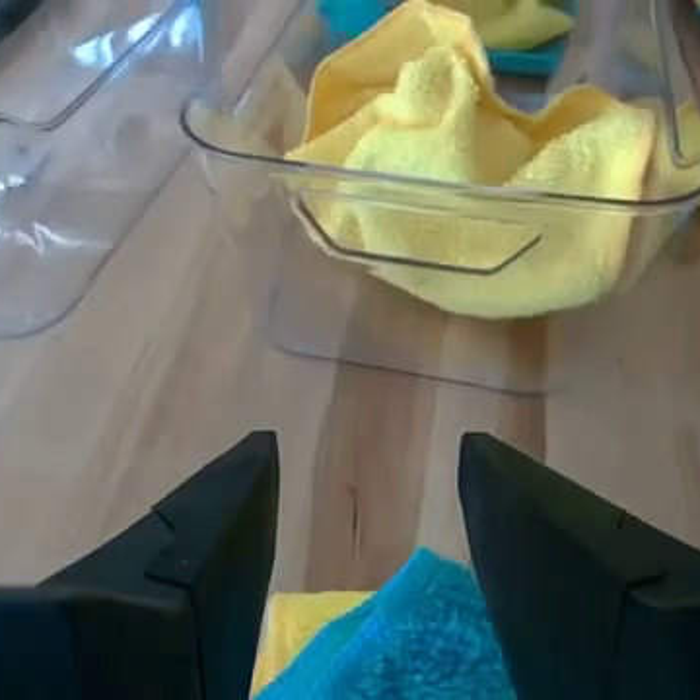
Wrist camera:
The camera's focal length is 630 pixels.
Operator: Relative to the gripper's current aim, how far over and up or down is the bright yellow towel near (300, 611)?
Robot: 1.6 centimeters left; 6.7 centimeters down
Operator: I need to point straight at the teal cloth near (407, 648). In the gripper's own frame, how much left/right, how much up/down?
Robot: 0.9 centimeters right; 5.3 centimeters down
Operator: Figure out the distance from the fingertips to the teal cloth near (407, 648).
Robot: 5.5 centimeters
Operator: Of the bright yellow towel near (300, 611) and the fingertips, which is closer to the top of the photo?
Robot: the fingertips
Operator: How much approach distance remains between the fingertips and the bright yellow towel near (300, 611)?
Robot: 3.9 centimeters
